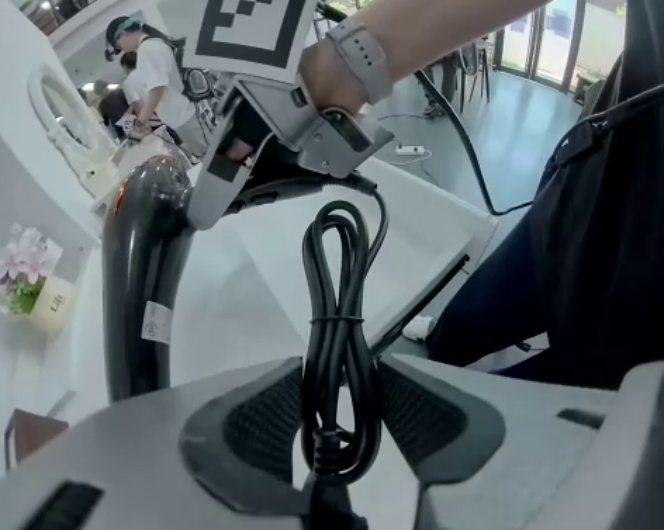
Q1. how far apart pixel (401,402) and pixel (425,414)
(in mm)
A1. 19 mm

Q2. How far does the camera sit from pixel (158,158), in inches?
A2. 6.7 in

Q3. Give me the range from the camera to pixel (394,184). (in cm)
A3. 32.7 cm

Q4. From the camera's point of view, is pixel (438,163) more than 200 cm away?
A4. no

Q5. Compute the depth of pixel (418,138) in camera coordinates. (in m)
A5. 1.628 m

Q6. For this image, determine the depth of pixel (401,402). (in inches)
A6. 3.5 in

